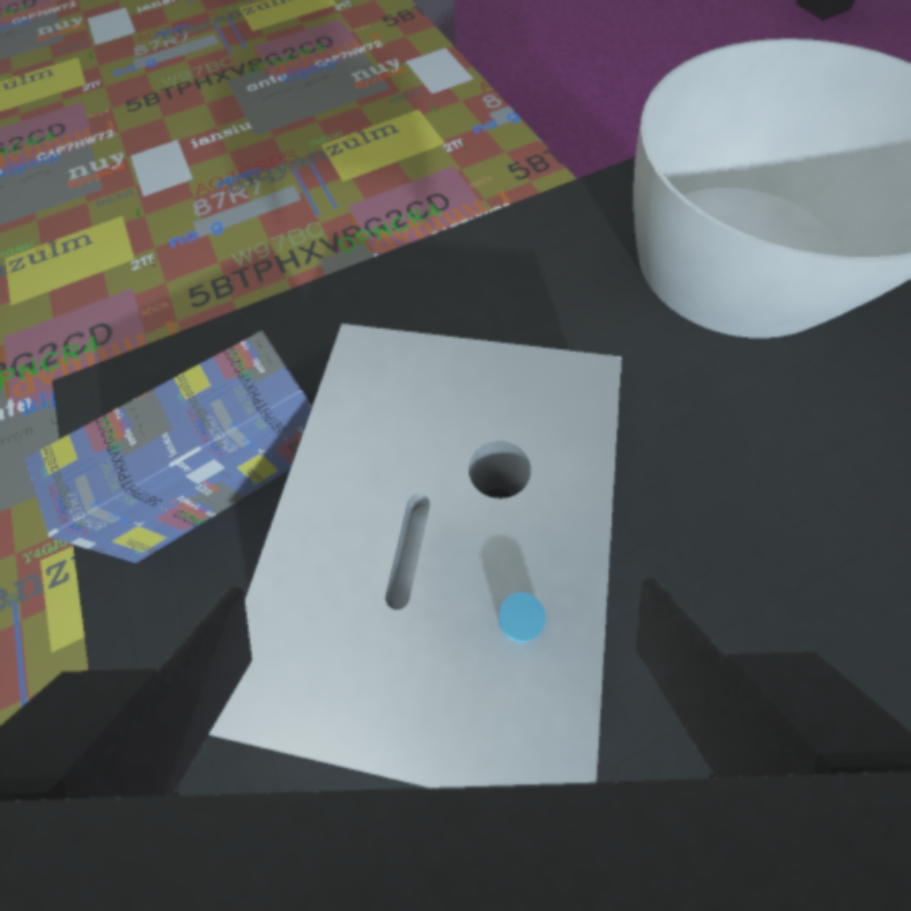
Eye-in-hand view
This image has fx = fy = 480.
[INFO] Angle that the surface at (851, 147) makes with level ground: 74 degrees
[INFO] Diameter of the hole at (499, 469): 3cm
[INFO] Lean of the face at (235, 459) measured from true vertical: 0 degrees
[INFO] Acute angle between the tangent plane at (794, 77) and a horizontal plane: 80 degrees
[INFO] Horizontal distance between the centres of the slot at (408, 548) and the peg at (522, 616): 5cm
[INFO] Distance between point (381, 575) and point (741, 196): 38cm
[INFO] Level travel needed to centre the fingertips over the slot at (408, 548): 4cm
